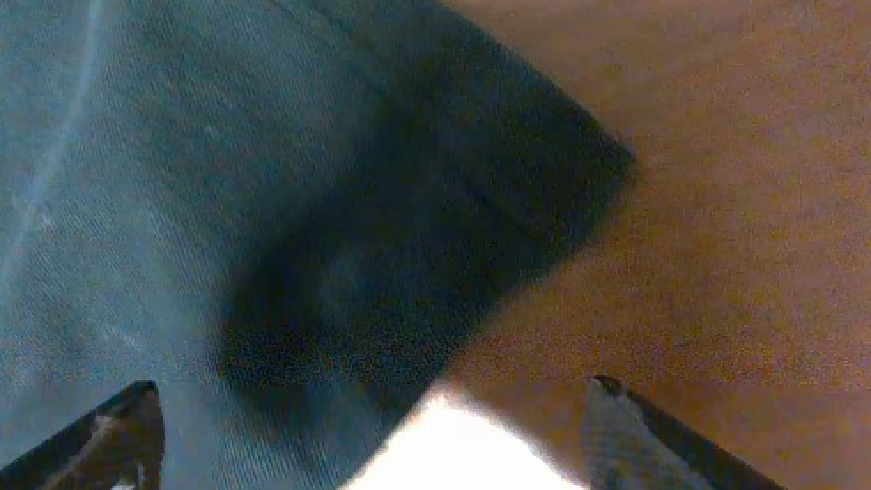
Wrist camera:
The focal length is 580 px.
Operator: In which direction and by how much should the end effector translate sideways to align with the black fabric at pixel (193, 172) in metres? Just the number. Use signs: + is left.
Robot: +0.038
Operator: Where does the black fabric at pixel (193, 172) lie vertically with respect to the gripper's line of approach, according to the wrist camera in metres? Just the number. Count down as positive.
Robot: -0.028
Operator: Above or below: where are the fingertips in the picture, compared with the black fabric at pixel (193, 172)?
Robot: below
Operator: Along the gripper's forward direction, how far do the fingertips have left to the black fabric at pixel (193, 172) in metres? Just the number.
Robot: 0.046
